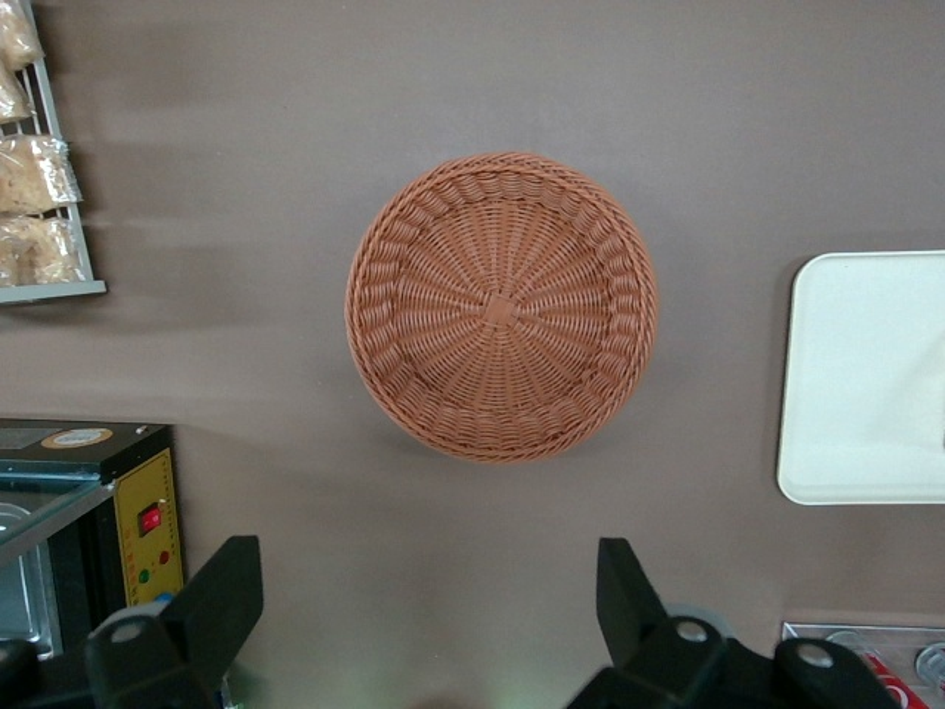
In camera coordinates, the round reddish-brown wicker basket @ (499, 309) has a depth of 577 mm.
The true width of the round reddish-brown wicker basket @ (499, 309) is 288 mm.
